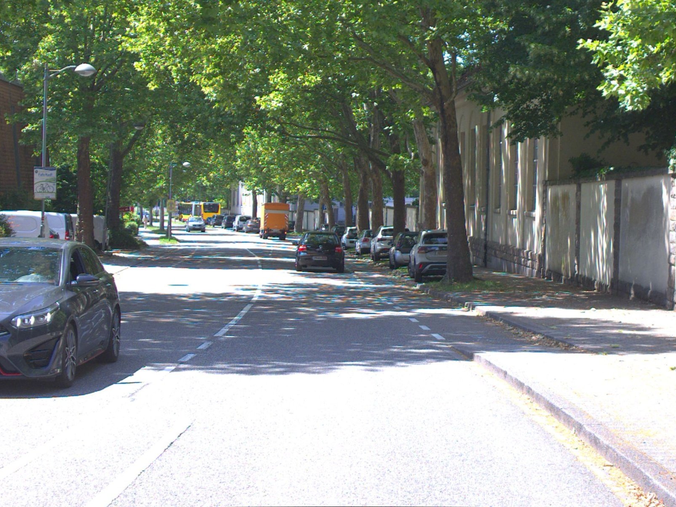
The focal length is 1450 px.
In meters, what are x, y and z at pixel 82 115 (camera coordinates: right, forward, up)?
(-9.83, 55.60, 5.24)

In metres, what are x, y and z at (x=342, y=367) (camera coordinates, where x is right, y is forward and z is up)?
(0.05, 16.49, -1.29)

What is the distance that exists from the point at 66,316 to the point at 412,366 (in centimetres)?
461

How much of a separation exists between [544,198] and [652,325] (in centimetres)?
2499

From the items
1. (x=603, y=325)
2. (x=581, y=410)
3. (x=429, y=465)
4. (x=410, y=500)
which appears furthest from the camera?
(x=603, y=325)

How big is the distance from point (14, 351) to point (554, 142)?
3312cm

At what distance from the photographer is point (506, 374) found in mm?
15389

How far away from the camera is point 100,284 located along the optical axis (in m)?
14.8

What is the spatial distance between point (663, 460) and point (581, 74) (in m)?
20.4

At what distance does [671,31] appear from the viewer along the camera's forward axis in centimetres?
1921

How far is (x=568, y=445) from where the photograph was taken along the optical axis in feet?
34.8

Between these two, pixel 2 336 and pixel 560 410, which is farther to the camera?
pixel 2 336

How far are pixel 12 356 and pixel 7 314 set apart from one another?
1.47ft

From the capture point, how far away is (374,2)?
29821 millimetres

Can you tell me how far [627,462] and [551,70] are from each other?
20.0 metres

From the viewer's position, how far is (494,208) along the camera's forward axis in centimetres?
5764

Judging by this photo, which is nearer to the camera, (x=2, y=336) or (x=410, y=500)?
(x=410, y=500)

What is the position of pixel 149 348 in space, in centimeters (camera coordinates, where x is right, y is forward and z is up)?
(-243, 1873, -122)

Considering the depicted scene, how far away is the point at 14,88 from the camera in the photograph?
219 feet

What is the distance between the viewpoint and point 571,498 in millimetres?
8466

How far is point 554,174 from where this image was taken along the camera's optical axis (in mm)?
44634

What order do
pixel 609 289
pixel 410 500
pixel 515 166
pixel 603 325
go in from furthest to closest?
pixel 515 166
pixel 609 289
pixel 603 325
pixel 410 500

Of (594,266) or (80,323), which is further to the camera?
(594,266)
